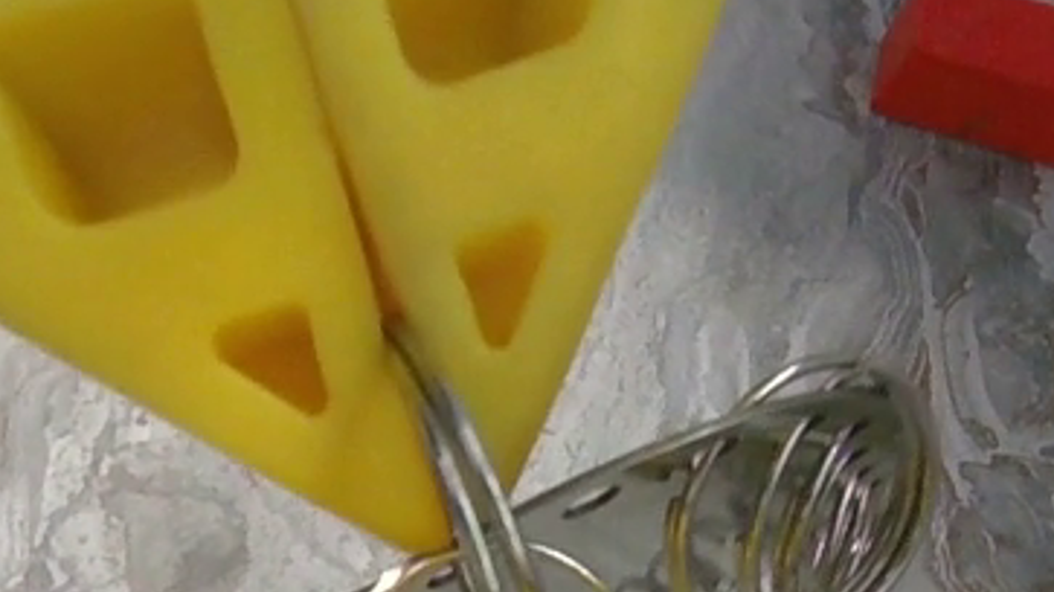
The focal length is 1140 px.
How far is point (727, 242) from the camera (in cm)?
30.1
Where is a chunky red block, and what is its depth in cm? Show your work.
Pixel: (997, 68)
Opposite edges: (989, 145), (1032, 0)
Span in the image = √((1032 - 989)² + (145 - 0)²) = 151 px
Physical span ≈ 3.9 cm
Distance from the camera = focal length · physical span / span in the image = 1140 · 3.9 / 151 = 29.4 cm
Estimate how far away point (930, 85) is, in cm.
30.6
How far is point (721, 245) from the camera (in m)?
0.301
